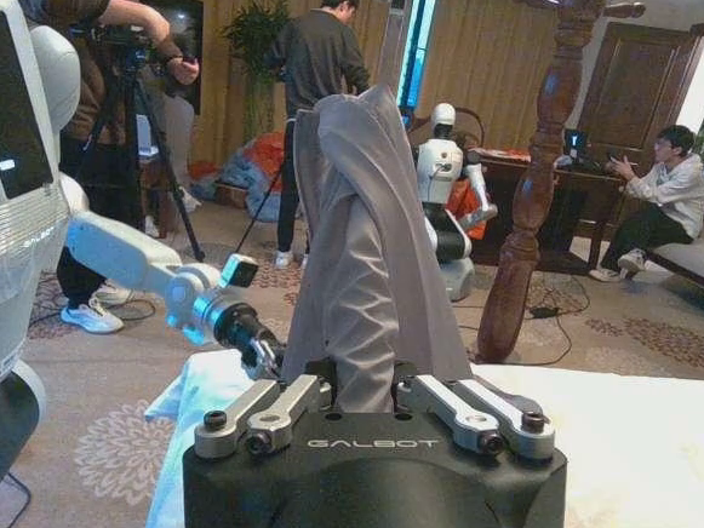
Measured from the camera, the spot at column 599, row 79 is 463 centimetres away.
Along the camera's viewing axis, the spot at column 587, row 282 is 369 centimetres out.
The depth of the spot at column 167, row 1 is 361 centimetres.
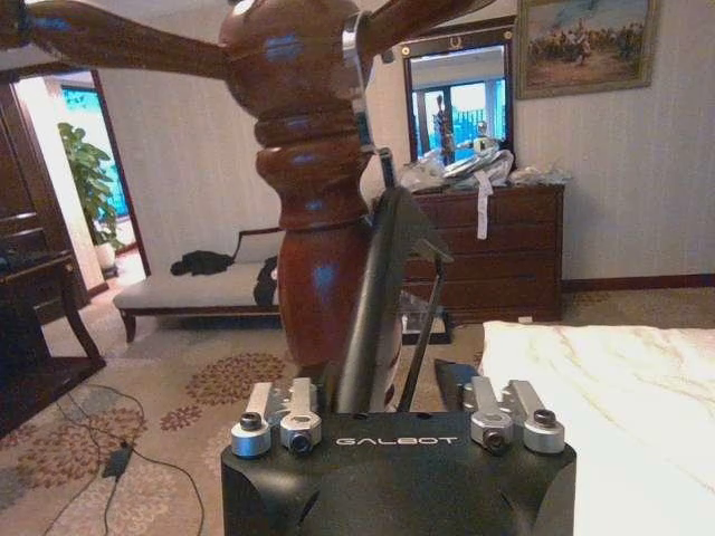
Measured from the camera, the spot at column 645, row 44 is 275 centimetres away.
Along the camera's viewing axis, the spot at column 89, row 379 is 284 centimetres out.
The depth of the spot at column 591, row 264 is 323 centimetres.
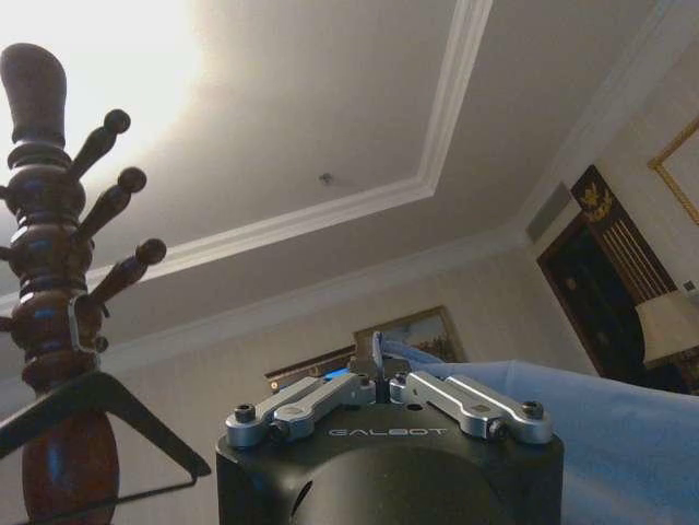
Measured from the camera, the spot at column 417, row 311 is 372 centimetres away.
Along the camera's viewing axis, the dark wooden pole near column 48, row 273 is 50 centimetres out.
The depth of the spot at column 268, row 193 is 259 centimetres.
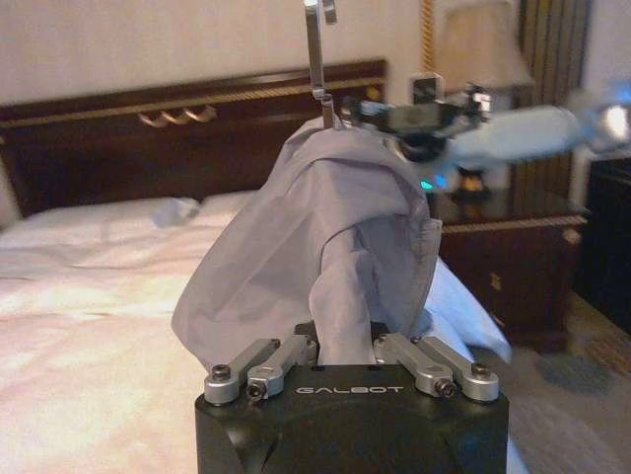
Measured from the camera, the spot at column 517, row 54 is 143 centimetres away.
Along the camera's viewing axis, the spot at column 268, row 111 is 179 centimetres out.
The depth of the spot at column 64, row 157 is 192 centimetres.
